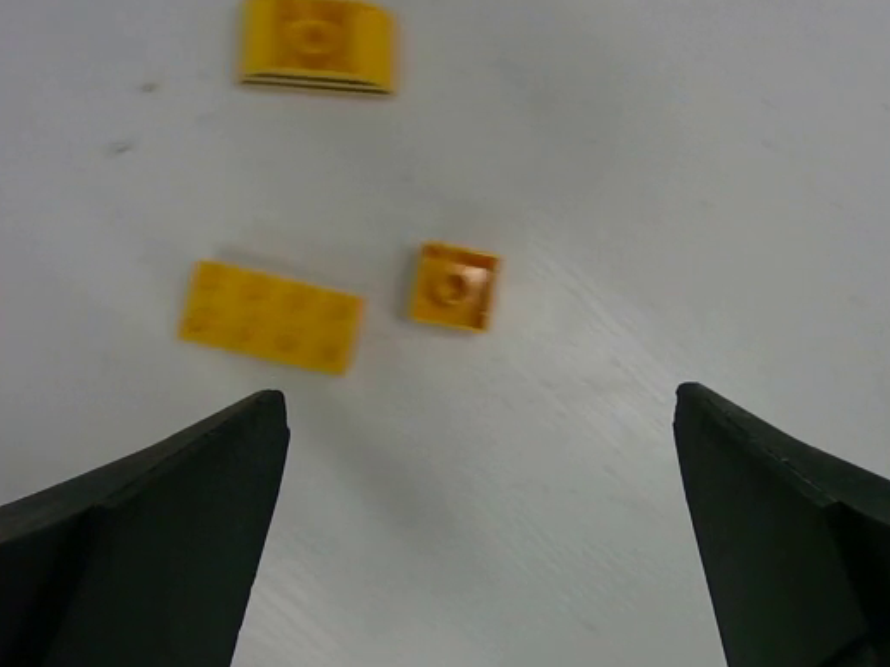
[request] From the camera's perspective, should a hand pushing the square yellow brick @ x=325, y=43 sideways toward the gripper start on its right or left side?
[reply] left
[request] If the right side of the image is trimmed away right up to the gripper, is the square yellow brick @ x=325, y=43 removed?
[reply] no
